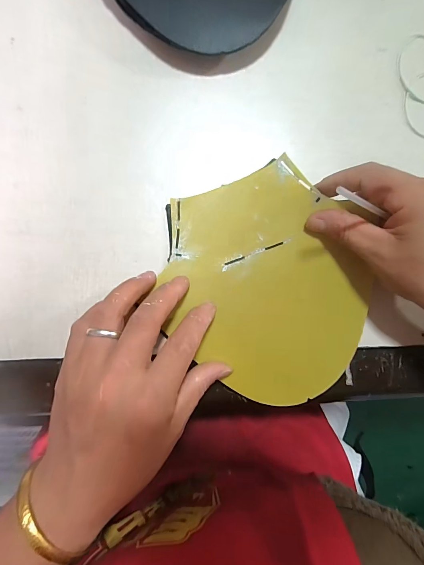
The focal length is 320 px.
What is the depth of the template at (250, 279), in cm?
24.9
